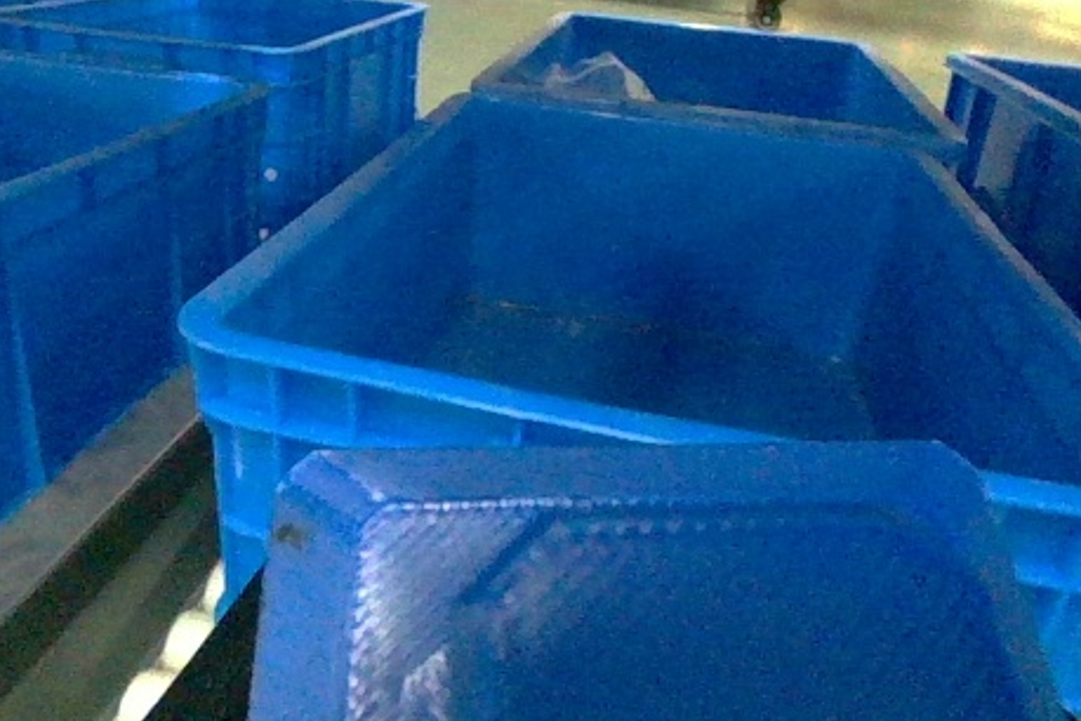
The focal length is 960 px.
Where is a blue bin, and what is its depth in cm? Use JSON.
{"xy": [811, 86], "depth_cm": 104.7}
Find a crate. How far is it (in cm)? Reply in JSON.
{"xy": [335, 57], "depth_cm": 85.7}
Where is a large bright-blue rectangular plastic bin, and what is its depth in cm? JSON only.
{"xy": [545, 627], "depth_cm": 7.4}
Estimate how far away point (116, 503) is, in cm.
44.8
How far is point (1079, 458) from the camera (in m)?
0.329
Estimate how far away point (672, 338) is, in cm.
68.5
